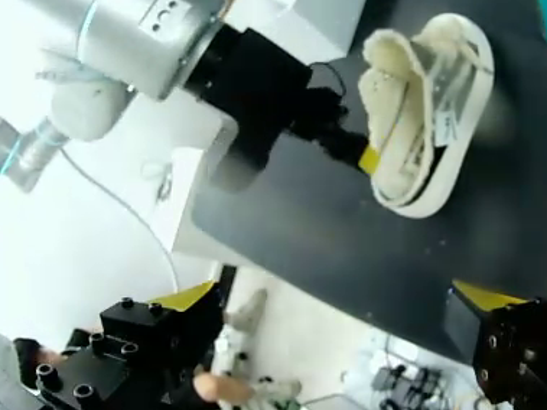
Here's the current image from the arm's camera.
delta depth the spot at pixel (234, 329) vs the shoe at (429, 114) in inches? Leave out the unit.
58.6
From where this photo was taken, how far away is the spot at pixel (375, 136) in inches? Leave out the unit.
11.9
How much distance separates the camera from the spot at pixel (432, 249) in inches? Leave out the unit.
11.2
Estimate depth: the spot at pixel (199, 119). Measure in inches. Leave out the unit.
61.7
depth from camera for the spot at pixel (326, 210)
Measure in inches. Leave out the unit.
16.6
